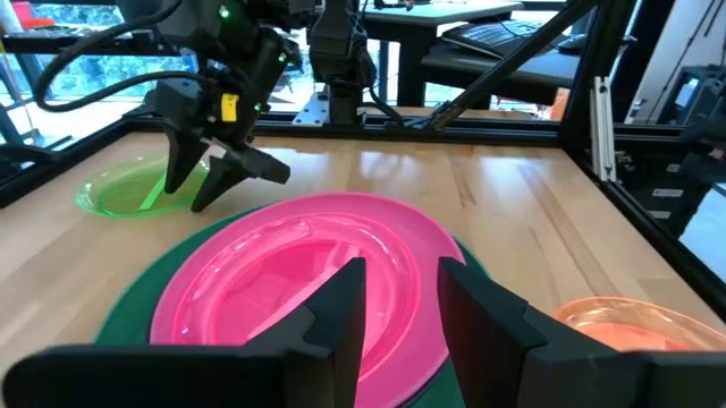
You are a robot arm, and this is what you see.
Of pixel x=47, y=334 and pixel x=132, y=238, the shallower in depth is pixel x=47, y=334.
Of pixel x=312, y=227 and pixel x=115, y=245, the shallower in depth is pixel x=312, y=227.
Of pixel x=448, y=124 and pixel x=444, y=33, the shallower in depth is pixel x=448, y=124.
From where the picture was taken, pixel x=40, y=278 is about 32.7 cm away.
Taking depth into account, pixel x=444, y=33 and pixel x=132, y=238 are 82.0 cm apart.
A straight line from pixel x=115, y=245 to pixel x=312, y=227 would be 23.2 cm long.
